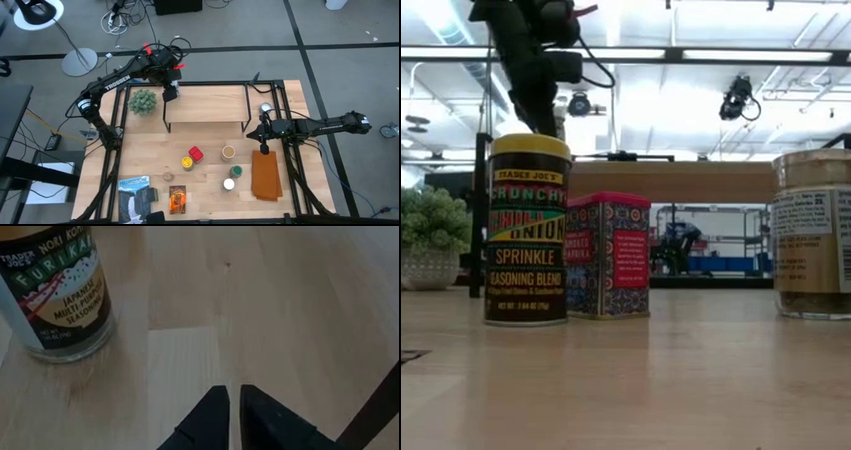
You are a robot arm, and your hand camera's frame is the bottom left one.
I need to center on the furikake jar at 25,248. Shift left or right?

I'd say left.

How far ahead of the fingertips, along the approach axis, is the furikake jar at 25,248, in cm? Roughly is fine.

6 cm forward.

